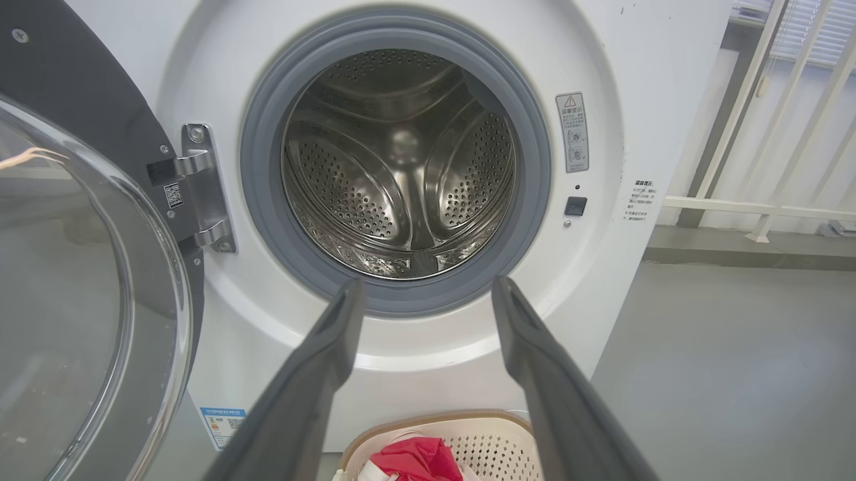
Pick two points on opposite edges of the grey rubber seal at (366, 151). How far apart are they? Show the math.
Actual span ≈ 33.9 cm
Endpoints: (248, 110), (544, 213)
Apparent span = √((544 − 248)² + (213 − 110)²) = 313 px
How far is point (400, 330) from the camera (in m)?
0.463
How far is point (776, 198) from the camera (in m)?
1.422
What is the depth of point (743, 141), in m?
1.371
